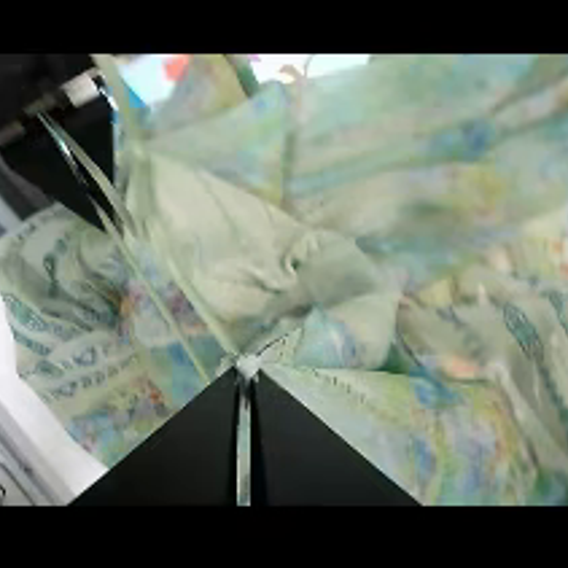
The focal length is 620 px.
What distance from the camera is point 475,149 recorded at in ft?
1.26

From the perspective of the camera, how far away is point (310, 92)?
41.2cm

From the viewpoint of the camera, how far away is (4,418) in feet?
1.49

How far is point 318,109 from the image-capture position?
41.1cm

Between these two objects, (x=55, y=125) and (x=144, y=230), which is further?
(x=144, y=230)

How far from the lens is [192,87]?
39.4 cm

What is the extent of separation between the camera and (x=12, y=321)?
432 millimetres

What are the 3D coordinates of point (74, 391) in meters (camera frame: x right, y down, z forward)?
(-0.149, 0.076, 0.427)

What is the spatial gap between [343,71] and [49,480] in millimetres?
357

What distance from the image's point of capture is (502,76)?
1.255 ft

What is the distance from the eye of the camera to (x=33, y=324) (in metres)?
0.42

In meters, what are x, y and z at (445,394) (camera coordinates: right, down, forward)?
(0.097, 0.067, 0.377)

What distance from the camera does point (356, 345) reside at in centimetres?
36.7

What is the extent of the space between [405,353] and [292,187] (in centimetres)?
13.1

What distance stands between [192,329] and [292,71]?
7.36 inches

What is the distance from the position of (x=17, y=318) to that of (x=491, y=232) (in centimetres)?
32.2

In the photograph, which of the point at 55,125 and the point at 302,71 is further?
the point at 302,71

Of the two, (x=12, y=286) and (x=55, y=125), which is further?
(x=12, y=286)

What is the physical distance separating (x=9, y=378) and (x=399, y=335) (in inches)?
11.38

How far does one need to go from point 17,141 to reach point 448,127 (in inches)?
9.79

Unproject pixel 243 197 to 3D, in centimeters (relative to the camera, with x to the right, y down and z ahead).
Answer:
(-2.5, -5.3, 38.6)
